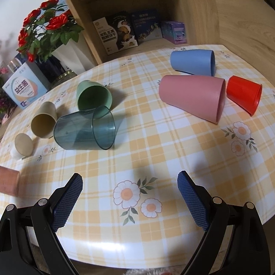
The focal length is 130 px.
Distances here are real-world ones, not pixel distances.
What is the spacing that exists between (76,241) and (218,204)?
195 mm

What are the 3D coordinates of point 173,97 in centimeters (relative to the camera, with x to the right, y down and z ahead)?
(5.9, -6.6, 20.3)

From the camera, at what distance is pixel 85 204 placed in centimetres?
16.8

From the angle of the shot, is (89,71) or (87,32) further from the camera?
(89,71)

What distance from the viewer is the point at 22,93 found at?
51.2 cm

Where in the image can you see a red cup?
(244,95)

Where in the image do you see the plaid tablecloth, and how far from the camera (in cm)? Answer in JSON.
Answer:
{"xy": [152, 137], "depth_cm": 20.7}

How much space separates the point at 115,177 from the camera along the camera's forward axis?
0.183 m

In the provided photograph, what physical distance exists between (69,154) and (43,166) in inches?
3.24

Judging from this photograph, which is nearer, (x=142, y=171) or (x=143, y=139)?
(x=142, y=171)

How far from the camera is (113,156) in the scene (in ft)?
0.672

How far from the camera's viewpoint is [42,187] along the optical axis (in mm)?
201

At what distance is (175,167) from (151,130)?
0.246 feet

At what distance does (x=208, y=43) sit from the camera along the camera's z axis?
1.308 feet

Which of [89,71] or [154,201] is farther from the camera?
[89,71]

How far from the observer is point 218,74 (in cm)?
26.6

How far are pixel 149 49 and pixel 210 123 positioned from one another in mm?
505

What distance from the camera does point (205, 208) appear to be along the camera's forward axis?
0.064 meters

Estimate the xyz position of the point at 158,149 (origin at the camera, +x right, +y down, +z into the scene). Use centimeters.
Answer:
(3.1, 1.7, 19.4)
